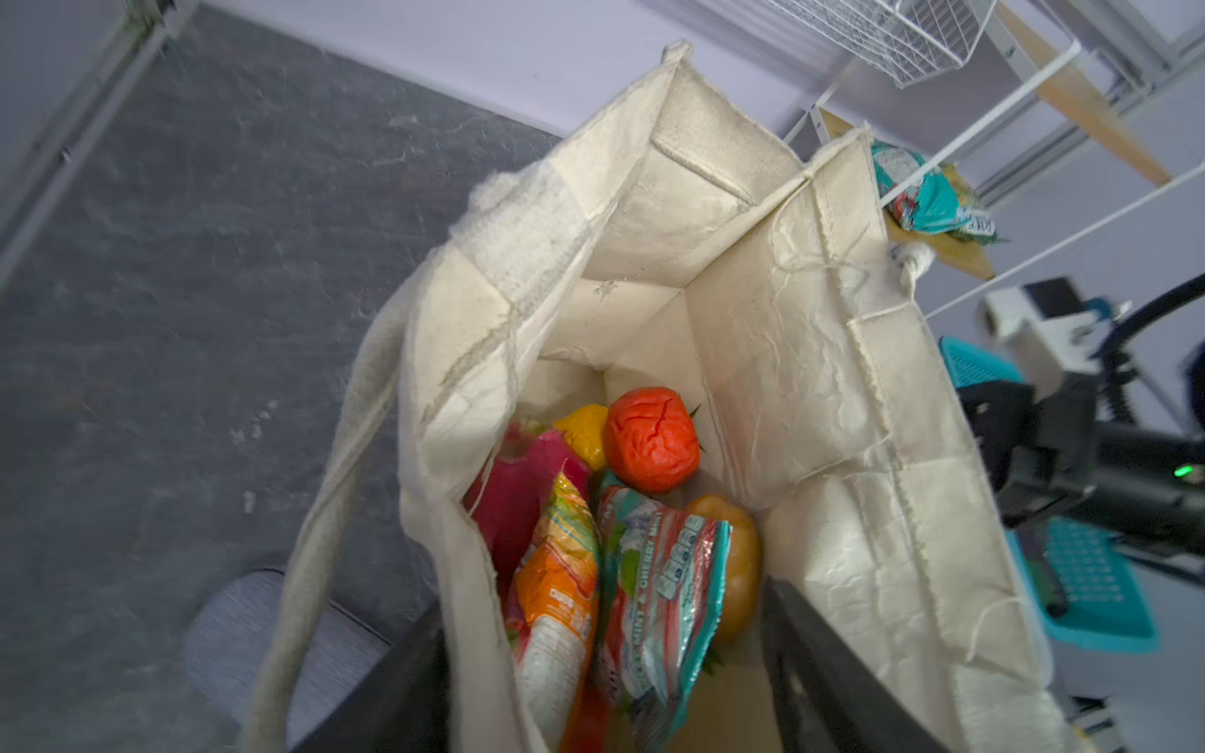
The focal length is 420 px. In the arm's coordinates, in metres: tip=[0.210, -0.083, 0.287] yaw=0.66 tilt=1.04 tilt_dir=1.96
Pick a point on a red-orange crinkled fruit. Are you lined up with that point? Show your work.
Red-orange crinkled fruit: pixel (650, 437)
Where the gripper would land if lowered straight down: (451, 627)
Error right in the picture ≈ 0.074 m
Error up in the picture ≈ 0.087 m
Picture right, in the arm's axes = (cos(yaw), sin(yaw)) = (cos(0.66), sin(0.66)) = (0.790, 0.613)
Picture up, in the arm's axes = (-sin(yaw), cos(yaw)) = (-0.613, 0.790)
Move = error right × picture right + error up × picture up = 0.074 × (0.790, 0.613) + 0.087 × (-0.613, 0.790) = (0.005, 0.114) m
Goal = tip + move = (0.210, -0.083) + (0.005, 0.114) = (0.215, 0.031) m
Length of the move = √(0.005² + 0.114²) = 0.114 m
Lined up (within 0.02 m)? 0.114 ≥ 0.02, so no
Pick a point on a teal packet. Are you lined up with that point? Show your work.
Teal packet: pixel (658, 587)
Where the gripper would land if lowered straight down: (451, 627)
Error right in the picture ≈ 0.047 m
Error up in the picture ≈ 0.010 m
Picture right, in the arm's axes = (cos(yaw), sin(yaw)) = (cos(0.66), sin(0.66)) = (0.790, 0.613)
Picture up, in the arm's axes = (-sin(yaw), cos(yaw)) = (-0.613, 0.790)
Move = error right × picture right + error up × picture up = 0.047 × (0.790, 0.613) + 0.010 × (-0.613, 0.790) = (0.031, 0.037) m
Goal = tip + move = (0.210, -0.083) + (0.031, 0.037) = (0.241, -0.046) m
Length of the move = √(0.031² + 0.037²) = 0.048 m
Lined up (within 0.02 m)? 0.048 ≥ 0.02, so no
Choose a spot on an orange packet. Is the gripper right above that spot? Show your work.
Orange packet: pixel (557, 607)
Where the gripper would land if lowered straight down: (451, 627)
Error right in the picture ≈ 0.019 m
Error up in the picture ≈ 0.005 m
Picture right, in the arm's axes = (cos(yaw), sin(yaw)) = (cos(0.66), sin(0.66)) = (0.790, 0.613)
Picture up, in the arm's axes = (-sin(yaw), cos(yaw)) = (-0.613, 0.790)
Move = error right × picture right + error up × picture up = 0.019 × (0.790, 0.613) + 0.005 × (-0.613, 0.790) = (0.012, 0.016) m
Goal = tip + move = (0.210, -0.083) + (0.012, 0.016) = (0.222, -0.067) m
Length of the move = √(0.012² + 0.016²) = 0.02000 m
Lined up (within 0.02 m)? 0.02000 ≥ 0.02, so no
